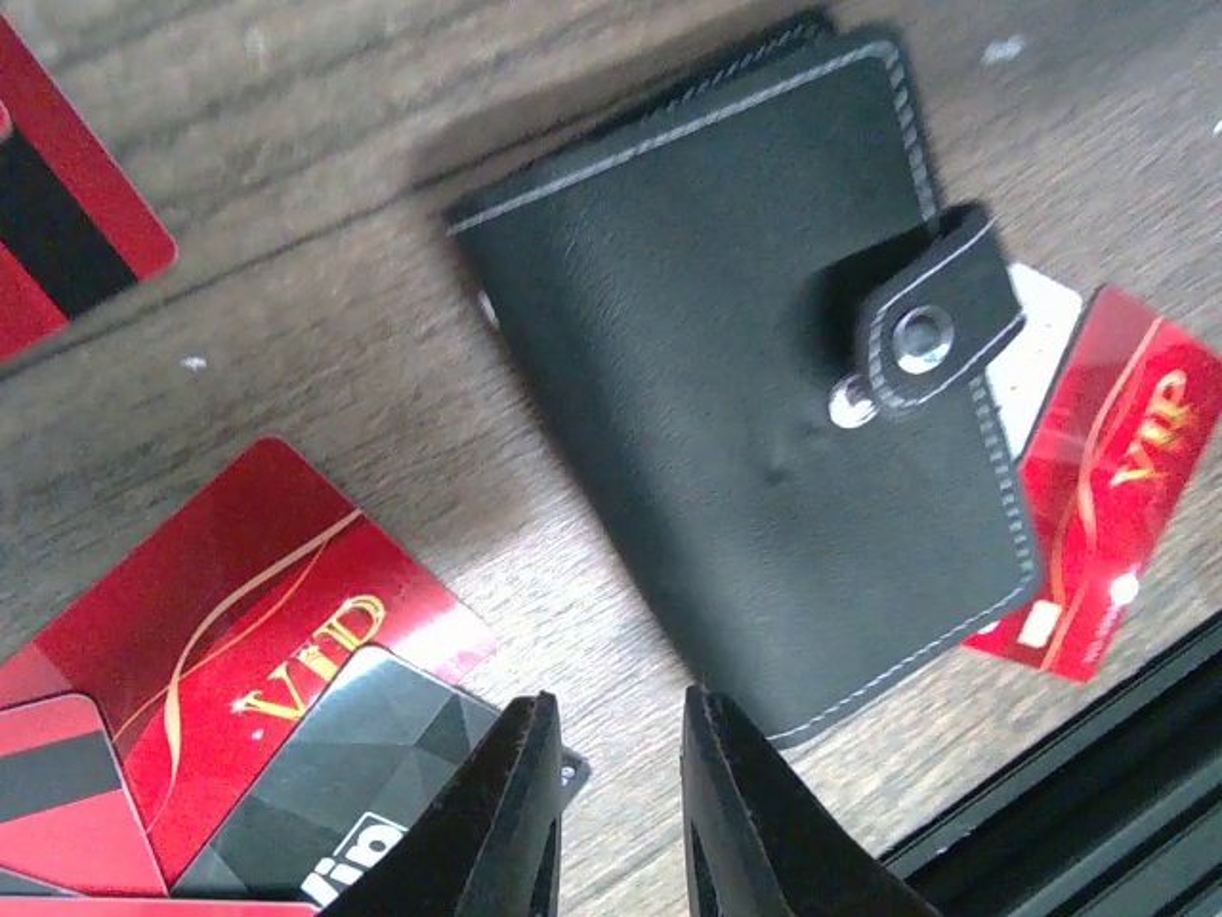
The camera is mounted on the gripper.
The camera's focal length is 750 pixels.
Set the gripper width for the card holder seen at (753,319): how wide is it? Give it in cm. ~7.9 cm
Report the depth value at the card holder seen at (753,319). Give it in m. ~0.116 m
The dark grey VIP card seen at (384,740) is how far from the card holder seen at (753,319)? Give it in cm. ~9.6 cm
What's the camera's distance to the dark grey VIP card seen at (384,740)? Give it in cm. ~13.3 cm
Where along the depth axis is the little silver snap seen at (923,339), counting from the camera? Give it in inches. ~4.6 in
